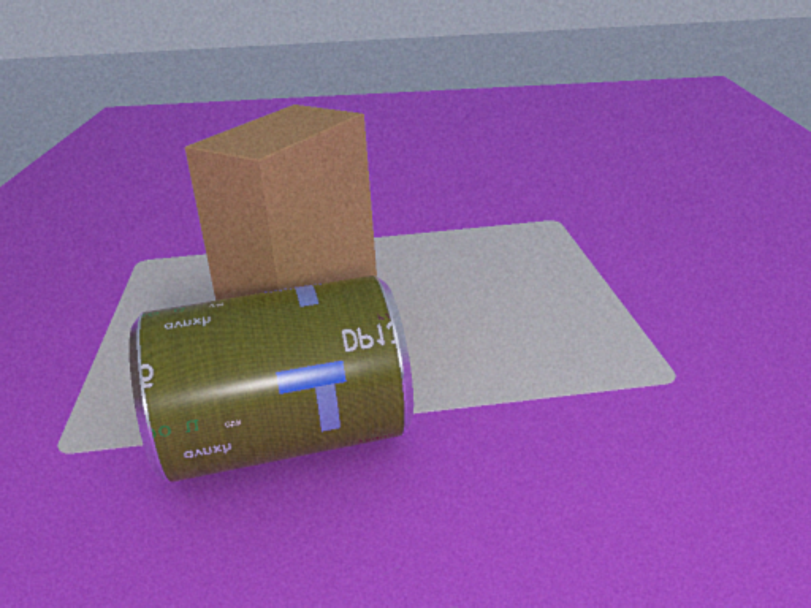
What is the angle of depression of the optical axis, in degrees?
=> 30 deg.
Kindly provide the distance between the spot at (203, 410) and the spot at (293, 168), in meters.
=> 0.12 m.
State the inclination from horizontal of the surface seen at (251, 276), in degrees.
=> 90 deg.
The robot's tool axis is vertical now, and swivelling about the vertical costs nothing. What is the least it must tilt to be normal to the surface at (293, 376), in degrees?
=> 59 deg.
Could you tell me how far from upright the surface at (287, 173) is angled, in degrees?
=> 0 deg.
